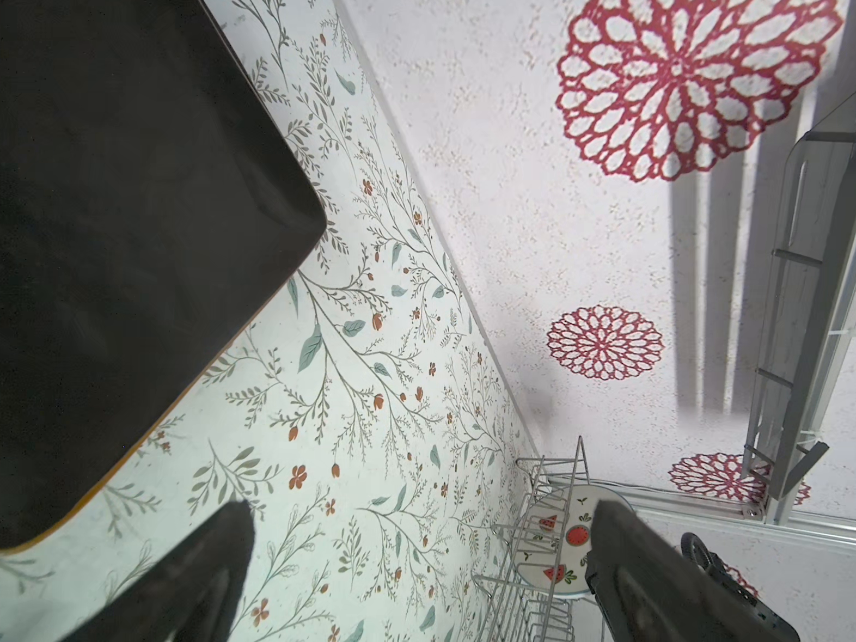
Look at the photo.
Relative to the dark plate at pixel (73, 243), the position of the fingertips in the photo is lower.
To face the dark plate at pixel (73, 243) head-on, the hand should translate 0.136 metres left and 0.046 metres up.
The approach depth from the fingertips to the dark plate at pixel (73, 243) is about 0.080 metres.
